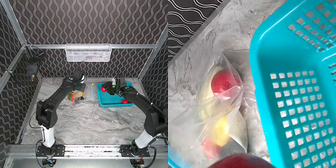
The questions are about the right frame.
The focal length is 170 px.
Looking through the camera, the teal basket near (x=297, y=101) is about 8.2in away.
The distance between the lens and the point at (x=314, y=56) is 9.1in.
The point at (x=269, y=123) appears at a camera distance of 7.1in.
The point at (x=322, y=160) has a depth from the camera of 7.7in.
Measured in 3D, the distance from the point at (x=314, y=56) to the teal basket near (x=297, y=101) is 2.6in.
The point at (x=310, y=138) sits 7.9in from the camera.
